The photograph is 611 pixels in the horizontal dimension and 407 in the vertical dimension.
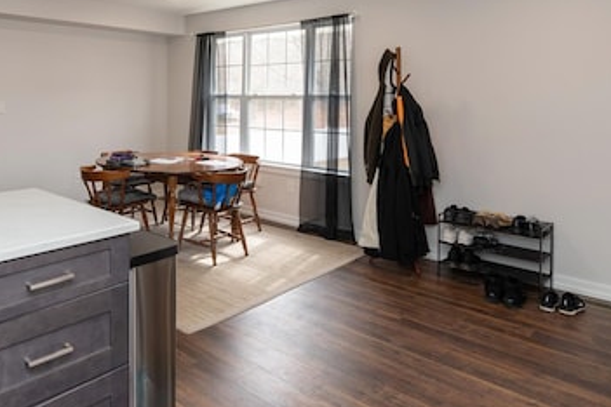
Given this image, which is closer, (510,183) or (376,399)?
(376,399)

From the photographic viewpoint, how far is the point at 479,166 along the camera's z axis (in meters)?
4.24

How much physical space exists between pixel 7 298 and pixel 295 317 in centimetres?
208

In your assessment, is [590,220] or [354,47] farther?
[354,47]

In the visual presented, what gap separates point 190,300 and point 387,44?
2.78 m

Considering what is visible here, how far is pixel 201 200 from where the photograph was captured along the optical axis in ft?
13.6

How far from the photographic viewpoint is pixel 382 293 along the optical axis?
12.4 feet

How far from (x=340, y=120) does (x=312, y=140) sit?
0.39m

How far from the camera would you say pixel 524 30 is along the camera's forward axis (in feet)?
12.7

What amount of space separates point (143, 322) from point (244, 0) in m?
4.16

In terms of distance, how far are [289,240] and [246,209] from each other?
1057 millimetres

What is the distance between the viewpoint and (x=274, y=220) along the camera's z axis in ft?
18.2

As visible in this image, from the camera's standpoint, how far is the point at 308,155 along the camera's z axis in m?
5.07

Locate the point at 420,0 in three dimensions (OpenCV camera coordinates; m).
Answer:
(0.94, -1.72, 4.26)

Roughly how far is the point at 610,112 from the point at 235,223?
2.85 meters

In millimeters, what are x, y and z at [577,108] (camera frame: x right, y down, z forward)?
(1835, -689, 3799)

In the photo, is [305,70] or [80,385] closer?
[80,385]

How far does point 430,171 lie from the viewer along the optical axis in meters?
4.19

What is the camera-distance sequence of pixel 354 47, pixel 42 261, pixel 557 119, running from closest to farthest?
pixel 42 261 → pixel 557 119 → pixel 354 47

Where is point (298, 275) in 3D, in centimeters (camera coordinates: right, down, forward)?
(-9, 53, 397)

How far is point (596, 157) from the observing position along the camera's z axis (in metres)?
3.80

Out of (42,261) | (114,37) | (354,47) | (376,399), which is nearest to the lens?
(42,261)

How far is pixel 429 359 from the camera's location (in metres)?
2.91
